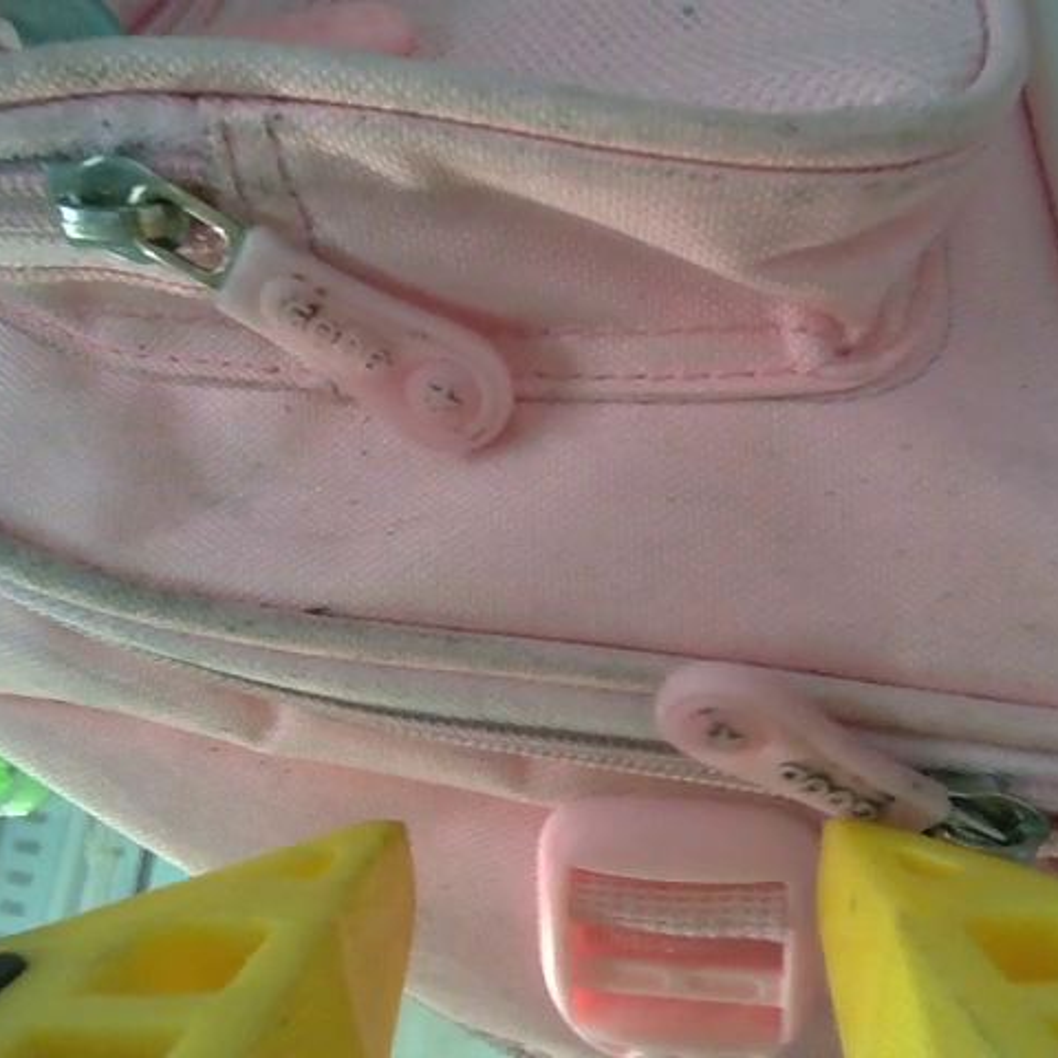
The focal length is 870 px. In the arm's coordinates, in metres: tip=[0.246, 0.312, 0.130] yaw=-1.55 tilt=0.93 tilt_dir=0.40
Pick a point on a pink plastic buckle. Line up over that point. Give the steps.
Pink plastic buckle: pixel (668, 953)
Going straight down, the gripper lands at: (635, 867)
Error right in the image ≈ 0.001 m
Error up in the image ≈ -0.009 m
Image right, in the arm's axes = (cos(yaw), sin(yaw)) = (cos(-1.55), sin(-1.55)) = (0.021, -1.000)
Image up, in the arm's axes = (-sin(yaw), cos(yaw)) = (1.000, 0.021)
Move = error right × image right + error up × image up = 0.001 × (0.021, -1.000) + (-0.009) × (1.000, 0.021) = (-0.009, -0.001) m
New position = tip + move = (0.246, 0.312) + (-0.009, -0.001) = (0.237, 0.311) m
Length of the move = √((-0.009)² + (-0.001)²) = 0.009 m
Lined up to begin with (within 0.02 m)? 0.009 < 0.02, so yes
